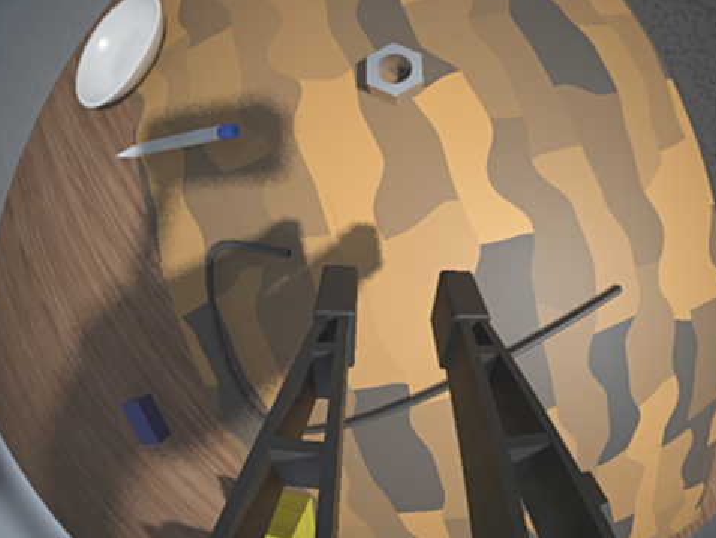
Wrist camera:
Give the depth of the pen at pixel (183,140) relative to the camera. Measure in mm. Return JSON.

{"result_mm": 165}

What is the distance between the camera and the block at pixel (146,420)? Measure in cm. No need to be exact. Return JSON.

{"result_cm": 19}

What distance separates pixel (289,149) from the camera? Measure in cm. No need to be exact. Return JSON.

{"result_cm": 16}

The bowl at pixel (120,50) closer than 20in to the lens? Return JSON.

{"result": true}

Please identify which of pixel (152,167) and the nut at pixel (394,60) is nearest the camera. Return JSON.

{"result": "nut at pixel (394,60)"}

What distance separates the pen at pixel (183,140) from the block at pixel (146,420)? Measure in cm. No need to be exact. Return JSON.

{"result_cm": 19}

